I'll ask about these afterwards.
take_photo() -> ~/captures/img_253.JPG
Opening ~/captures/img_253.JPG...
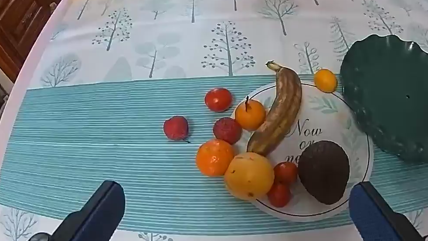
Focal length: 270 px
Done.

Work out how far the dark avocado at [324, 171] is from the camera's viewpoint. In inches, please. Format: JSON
{"estimate_in": 10.9}
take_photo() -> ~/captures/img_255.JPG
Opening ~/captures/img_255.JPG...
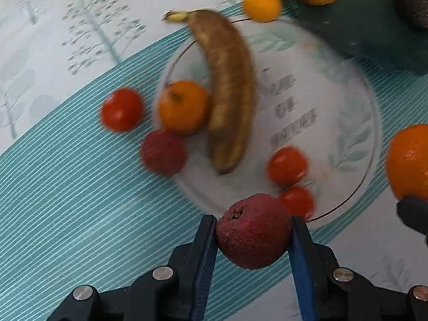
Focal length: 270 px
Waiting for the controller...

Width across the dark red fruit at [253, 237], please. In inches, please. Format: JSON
{"estimate_in": 1.3}
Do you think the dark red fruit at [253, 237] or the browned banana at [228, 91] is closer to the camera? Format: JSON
{"estimate": "dark red fruit"}
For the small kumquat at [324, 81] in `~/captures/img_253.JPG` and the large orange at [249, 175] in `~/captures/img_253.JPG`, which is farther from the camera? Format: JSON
{"estimate": "small kumquat"}
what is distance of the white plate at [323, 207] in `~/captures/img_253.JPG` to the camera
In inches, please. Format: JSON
{"estimate_in": 11.8}
